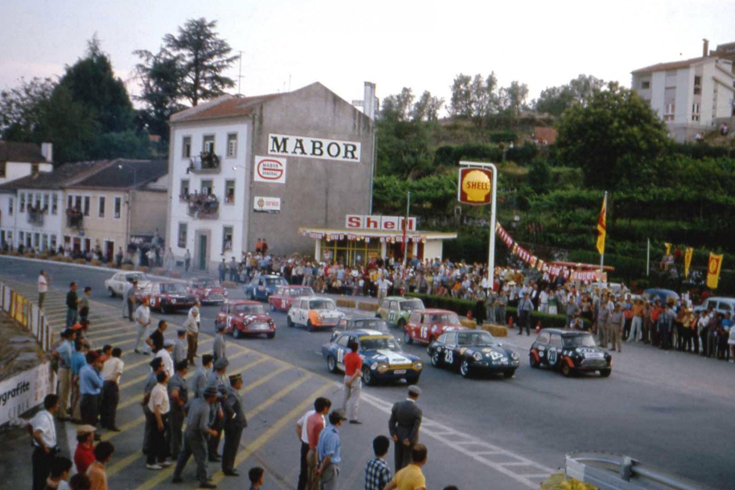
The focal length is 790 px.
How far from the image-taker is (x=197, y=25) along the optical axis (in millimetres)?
70819

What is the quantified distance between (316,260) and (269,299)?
42.9ft

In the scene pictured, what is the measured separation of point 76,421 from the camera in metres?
16.4

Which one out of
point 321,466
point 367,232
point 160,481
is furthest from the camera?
point 367,232

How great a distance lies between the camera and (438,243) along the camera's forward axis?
2171 inches

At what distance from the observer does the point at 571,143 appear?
5305 cm

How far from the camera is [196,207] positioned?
59991 mm

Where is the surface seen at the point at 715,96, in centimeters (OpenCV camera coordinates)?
(3284, -1400, 7420)

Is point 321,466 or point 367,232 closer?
point 321,466

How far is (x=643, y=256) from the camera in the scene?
47092 millimetres

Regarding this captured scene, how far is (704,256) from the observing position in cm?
4409

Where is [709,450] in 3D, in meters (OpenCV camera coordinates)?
(6.62, 3.97, 15.19)

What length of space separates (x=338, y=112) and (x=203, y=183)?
38.2ft

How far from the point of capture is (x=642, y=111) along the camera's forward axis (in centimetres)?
5114

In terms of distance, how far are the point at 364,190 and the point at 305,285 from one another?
16186 mm

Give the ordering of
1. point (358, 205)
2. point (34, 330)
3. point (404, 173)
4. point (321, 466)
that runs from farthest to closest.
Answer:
point (404, 173) → point (358, 205) → point (34, 330) → point (321, 466)

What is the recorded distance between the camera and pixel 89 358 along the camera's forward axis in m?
14.8

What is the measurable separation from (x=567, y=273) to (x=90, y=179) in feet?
162

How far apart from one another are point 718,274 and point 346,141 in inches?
1234

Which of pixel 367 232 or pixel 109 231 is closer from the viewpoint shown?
pixel 367 232

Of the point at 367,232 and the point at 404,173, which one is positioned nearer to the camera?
the point at 367,232

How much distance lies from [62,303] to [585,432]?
104ft

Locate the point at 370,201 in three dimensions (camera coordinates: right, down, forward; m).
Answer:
(0.22, -3.44, 62.13)
